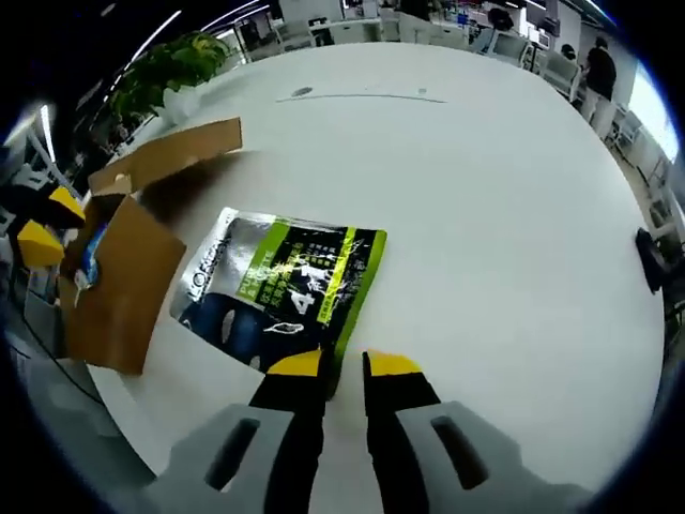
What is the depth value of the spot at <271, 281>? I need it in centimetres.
15.7

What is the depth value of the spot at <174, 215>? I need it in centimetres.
22.6

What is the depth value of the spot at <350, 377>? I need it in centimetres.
12.1

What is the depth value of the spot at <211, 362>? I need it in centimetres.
13.6

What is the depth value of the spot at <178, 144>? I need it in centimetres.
14.6

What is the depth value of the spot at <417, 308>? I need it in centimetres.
13.5

